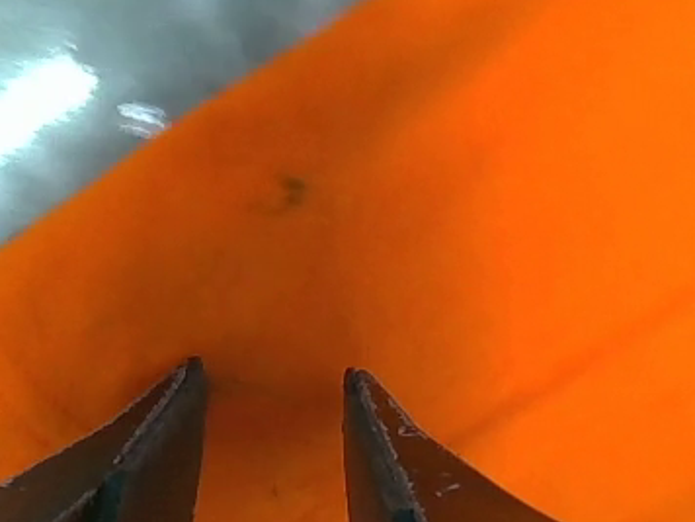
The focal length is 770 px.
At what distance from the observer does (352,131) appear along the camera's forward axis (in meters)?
0.144

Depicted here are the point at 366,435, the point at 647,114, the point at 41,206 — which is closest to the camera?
the point at 366,435

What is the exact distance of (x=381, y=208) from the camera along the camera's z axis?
14.9 centimetres

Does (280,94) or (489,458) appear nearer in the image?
(280,94)

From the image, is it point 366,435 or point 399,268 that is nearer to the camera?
point 366,435

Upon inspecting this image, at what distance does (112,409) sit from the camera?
5.85 inches

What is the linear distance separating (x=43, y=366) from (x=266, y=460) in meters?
0.049

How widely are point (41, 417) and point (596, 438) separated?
122 mm

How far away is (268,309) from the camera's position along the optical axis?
0.150 meters

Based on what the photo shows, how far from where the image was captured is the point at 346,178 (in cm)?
14.6

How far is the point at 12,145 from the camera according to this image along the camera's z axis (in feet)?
0.435

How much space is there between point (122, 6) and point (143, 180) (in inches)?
1.19

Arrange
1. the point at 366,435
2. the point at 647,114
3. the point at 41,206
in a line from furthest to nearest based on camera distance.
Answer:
the point at 647,114 → the point at 41,206 → the point at 366,435

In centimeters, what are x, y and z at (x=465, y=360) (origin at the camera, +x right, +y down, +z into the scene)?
(2.5, 2.1, 16.5)

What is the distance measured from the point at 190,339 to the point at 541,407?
79 millimetres

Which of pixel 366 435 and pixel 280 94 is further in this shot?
pixel 280 94

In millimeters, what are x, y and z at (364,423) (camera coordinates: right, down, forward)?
(2, 24, 112)

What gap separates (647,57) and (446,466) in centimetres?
9.9

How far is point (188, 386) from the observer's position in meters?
0.128

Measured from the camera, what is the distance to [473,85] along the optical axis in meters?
0.146

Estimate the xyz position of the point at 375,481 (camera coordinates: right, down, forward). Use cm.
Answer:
(0.3, 2.7, 9.1)

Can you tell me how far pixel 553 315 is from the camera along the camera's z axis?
0.166m
